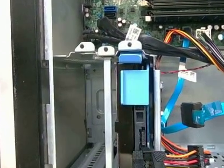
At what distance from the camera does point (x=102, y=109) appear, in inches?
Roughly 12.7 in.
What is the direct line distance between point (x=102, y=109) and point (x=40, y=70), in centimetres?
They're about 17.7 cm apart.
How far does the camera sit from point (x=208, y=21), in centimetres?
Point (x=208, y=21) sits about 26.8 cm away.
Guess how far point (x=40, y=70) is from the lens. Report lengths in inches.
6.1 in, roughly.
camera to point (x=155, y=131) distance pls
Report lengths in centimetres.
16.9 cm, roughly.
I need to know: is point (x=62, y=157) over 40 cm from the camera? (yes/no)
No
